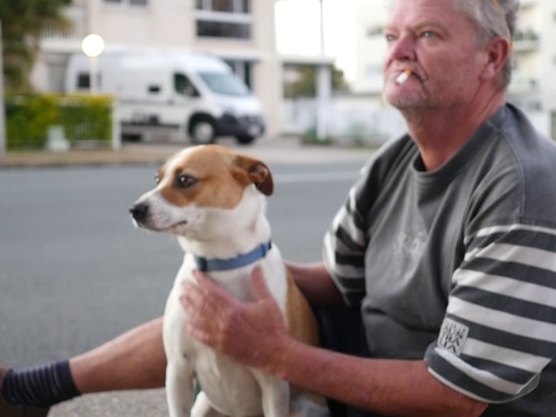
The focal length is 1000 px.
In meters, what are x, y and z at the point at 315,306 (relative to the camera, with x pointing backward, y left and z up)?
(-3.52, -0.13, -0.34)

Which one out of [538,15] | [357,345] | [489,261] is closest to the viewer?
[489,261]

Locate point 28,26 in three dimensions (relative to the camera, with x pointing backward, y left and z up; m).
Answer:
(-25.27, 6.28, 4.58)

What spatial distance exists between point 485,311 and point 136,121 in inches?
1065

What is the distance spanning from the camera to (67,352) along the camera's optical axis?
194 inches

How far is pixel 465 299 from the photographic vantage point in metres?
2.56

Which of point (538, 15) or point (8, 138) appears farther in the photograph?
point (538, 15)

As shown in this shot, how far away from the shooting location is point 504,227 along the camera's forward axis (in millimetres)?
2559

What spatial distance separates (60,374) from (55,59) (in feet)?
100

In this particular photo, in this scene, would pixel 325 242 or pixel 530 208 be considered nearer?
pixel 530 208

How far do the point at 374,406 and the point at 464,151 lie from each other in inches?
30.0

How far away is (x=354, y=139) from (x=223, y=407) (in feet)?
85.7

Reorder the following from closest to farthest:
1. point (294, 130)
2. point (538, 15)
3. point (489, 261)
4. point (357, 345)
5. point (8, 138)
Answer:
point (489, 261)
point (357, 345)
point (8, 138)
point (294, 130)
point (538, 15)

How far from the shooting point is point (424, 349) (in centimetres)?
291

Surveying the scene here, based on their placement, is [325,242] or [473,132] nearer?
[473,132]

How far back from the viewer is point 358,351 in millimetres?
3335

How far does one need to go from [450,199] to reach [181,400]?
3.24 ft

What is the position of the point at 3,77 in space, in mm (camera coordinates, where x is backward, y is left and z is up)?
(-25437, 6951, 3317)

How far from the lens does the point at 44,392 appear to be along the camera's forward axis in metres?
3.40

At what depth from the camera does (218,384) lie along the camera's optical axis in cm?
296

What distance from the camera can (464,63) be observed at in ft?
9.34

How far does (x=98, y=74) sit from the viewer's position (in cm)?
3041

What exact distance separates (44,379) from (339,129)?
88.7 ft
